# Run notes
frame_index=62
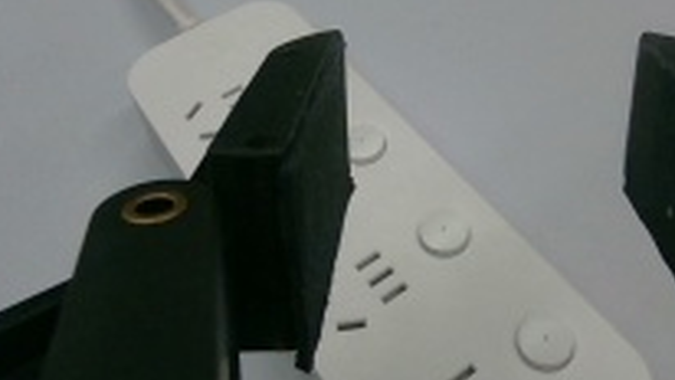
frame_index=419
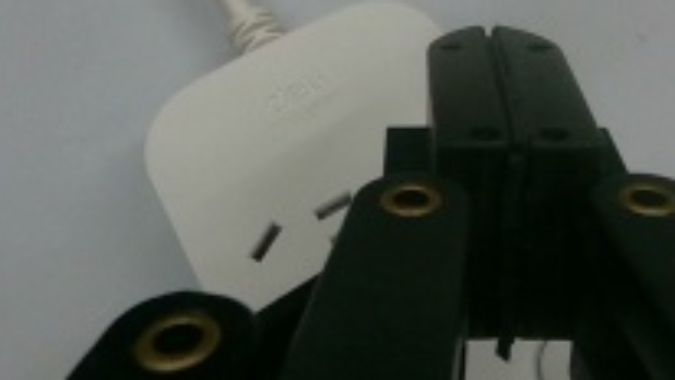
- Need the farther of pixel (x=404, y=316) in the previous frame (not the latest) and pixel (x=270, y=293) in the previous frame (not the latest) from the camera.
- pixel (x=404, y=316) in the previous frame (not the latest)
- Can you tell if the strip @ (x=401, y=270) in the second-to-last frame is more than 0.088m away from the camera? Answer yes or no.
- yes
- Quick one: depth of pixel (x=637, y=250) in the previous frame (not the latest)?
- 0.226m
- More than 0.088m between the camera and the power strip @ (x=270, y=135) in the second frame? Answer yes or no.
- yes
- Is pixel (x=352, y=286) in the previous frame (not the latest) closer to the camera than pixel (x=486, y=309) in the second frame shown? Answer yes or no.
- no
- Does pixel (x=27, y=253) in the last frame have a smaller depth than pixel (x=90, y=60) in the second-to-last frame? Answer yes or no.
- yes
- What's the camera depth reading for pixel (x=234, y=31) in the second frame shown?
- 0.167m
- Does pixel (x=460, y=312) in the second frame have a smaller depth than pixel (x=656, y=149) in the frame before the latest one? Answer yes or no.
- yes
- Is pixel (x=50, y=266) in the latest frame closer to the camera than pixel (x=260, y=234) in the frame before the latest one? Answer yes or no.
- no
